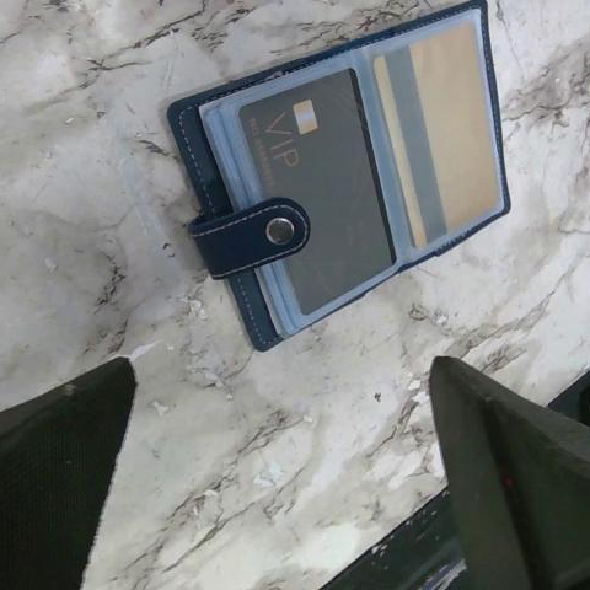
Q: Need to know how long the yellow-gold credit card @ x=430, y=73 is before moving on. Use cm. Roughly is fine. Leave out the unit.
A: 9
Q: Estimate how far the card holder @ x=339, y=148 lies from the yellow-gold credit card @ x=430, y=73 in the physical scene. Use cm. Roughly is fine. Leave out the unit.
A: 6
